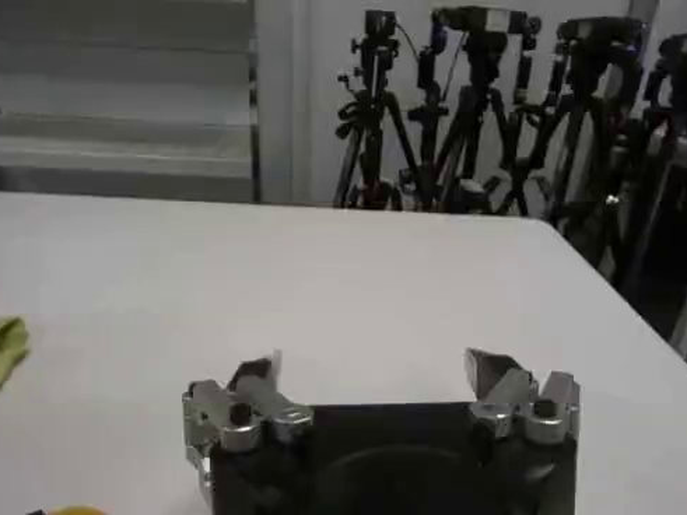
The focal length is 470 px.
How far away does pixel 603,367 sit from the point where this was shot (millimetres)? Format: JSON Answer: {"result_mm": 349}
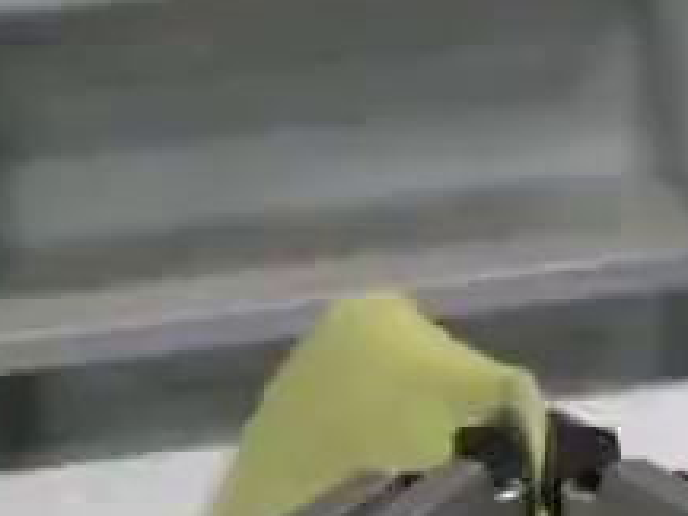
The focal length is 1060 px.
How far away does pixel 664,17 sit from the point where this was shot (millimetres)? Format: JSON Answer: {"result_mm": 1358}
